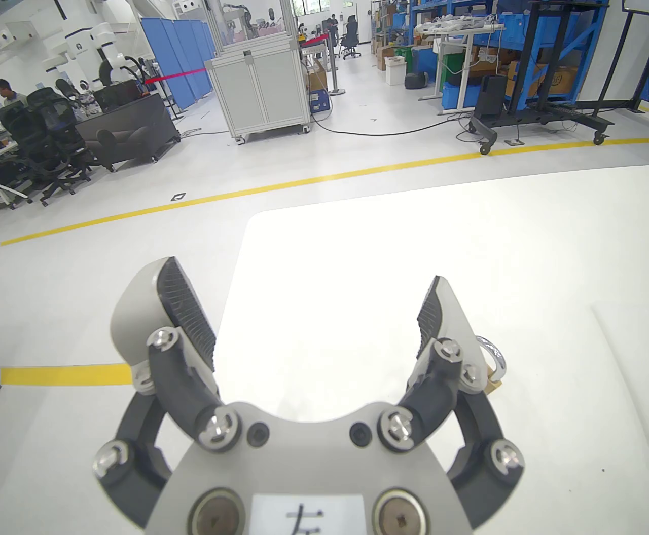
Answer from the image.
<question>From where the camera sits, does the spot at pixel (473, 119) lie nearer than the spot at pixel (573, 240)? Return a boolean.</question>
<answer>false</answer>
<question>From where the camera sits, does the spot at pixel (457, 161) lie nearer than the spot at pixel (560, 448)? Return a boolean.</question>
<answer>false</answer>
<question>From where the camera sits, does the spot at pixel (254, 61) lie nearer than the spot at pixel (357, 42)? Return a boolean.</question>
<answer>true</answer>
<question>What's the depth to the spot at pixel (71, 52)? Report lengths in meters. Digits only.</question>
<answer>2.52</answer>
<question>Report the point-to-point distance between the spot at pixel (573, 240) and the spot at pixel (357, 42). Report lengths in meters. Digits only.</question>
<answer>7.51</answer>
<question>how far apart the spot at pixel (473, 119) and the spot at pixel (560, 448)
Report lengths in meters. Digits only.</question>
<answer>2.41</answer>
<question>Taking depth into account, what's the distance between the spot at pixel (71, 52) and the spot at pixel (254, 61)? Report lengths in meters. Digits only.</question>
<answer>2.41</answer>
